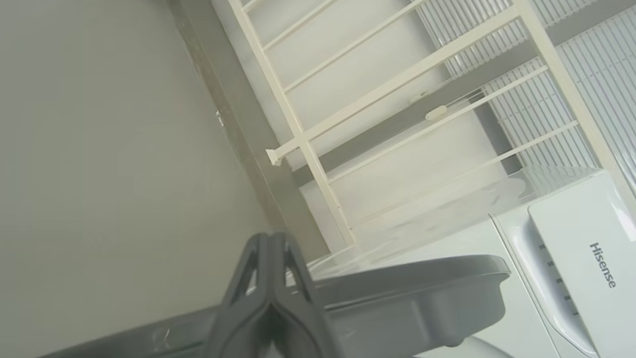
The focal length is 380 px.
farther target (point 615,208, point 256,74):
point 256,74
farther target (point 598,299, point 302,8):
point 302,8
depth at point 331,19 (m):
1.29
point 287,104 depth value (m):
1.32
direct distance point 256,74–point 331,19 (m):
0.32
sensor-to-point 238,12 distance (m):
1.37
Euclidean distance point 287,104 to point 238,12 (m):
0.39
